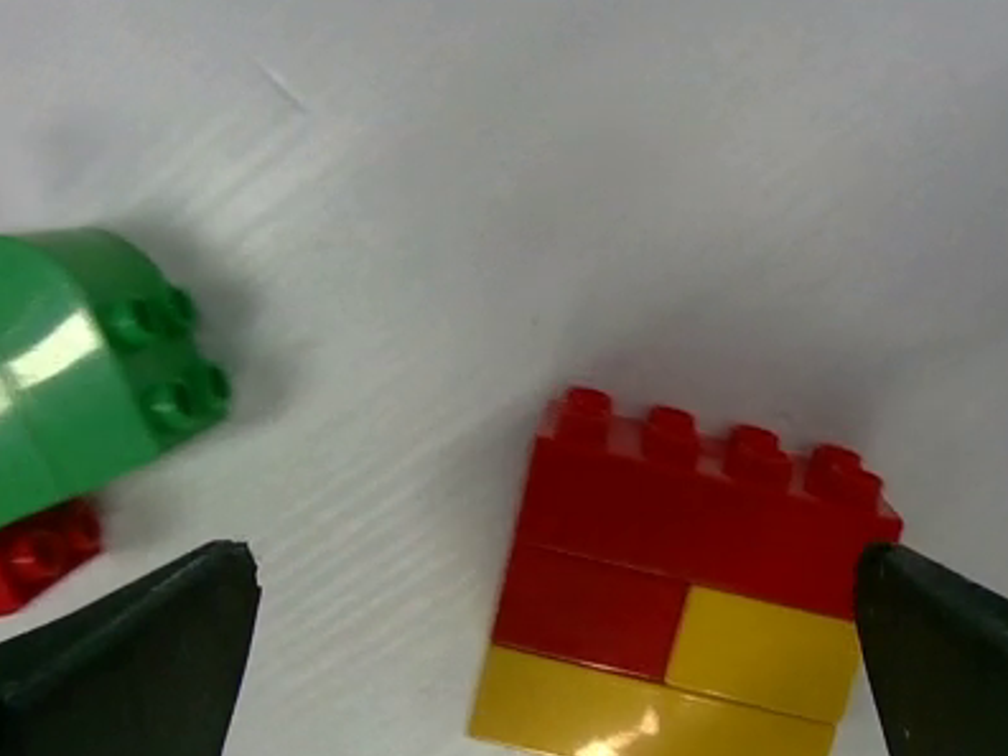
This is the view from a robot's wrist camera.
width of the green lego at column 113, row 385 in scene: 3.3 centimetres
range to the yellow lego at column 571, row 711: 17.3 centimetres
